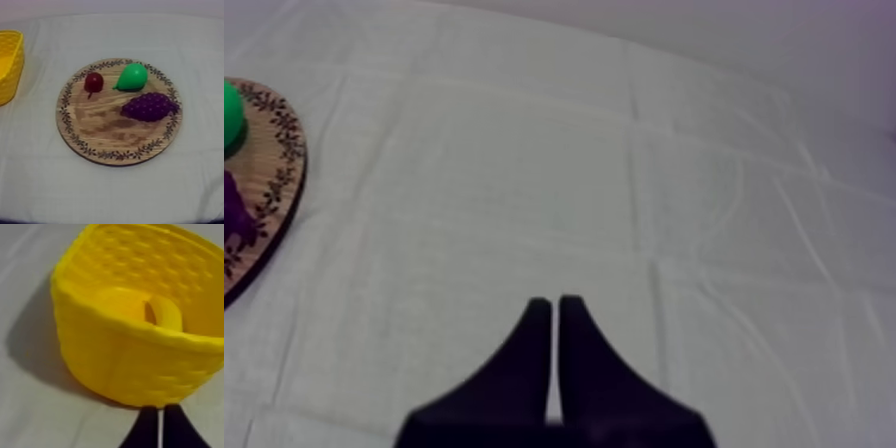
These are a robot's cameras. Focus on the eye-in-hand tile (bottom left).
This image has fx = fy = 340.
**Can you measure the banana at (x=165, y=313) to the yellow basket at (x=132, y=367)?
A) 5.9 centimeters
B) 10.5 centimeters
C) 3.3 centimeters
D) 18.7 centimeters**
D

**Can you measure the spot at (x=48, y=225) to the spot at (x=203, y=235)?
A) 16.9 centimeters
B) 55.5 centimeters
C) 30.6 centimeters**
C

**Can you measure the spot at (x=166, y=265) to the spot at (x=158, y=346)?
A) 22.9 centimeters
B) 10.1 centimeters
C) 15.2 centimeters
D) 34.5 centimeters**
A

**Can you measure the spot at (x=77, y=265) to the spot at (x=4, y=319)?
A) 11.8 centimeters
B) 65.5 centimeters
C) 20.9 centimeters
D) 37.0 centimeters**
A

**So which is further, the yellow basket at (x=132, y=367) or the spot at (x=166, y=265)?
A) the yellow basket at (x=132, y=367)
B) the spot at (x=166, y=265)**
B

**Tell me the depth offset from the banana at (x=165, y=313) to the spot at (x=203, y=235).
A) 10.9 centimeters
B) 18.1 centimeters**
B

**How far is the spot at (x=4, y=319) from where the picture was taken?
A) 78.8 centimeters
B) 22.5 centimeters
C) 12.0 centimeters
D) 42.1 centimeters**
D

